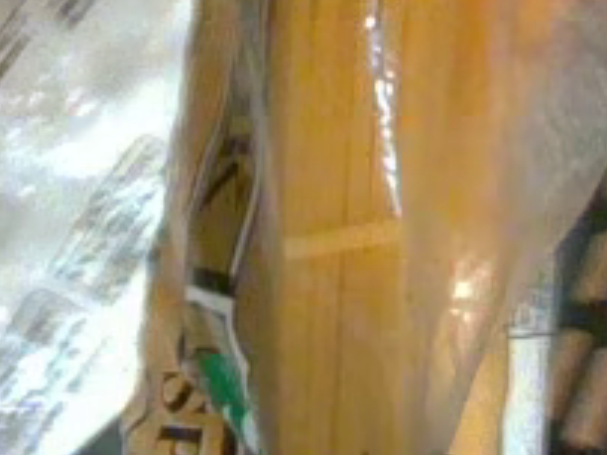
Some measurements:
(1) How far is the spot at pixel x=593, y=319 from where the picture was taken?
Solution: I'd say 0.241 m.
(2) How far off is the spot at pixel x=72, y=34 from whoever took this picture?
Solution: Roughly 0.207 m from the viewpoint.
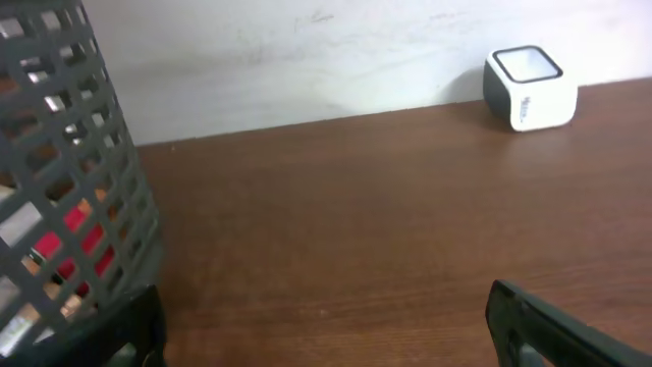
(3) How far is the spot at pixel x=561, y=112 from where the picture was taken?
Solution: I'd say 0.457 m.
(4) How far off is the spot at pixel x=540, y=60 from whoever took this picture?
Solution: Roughly 0.481 m from the viewpoint.
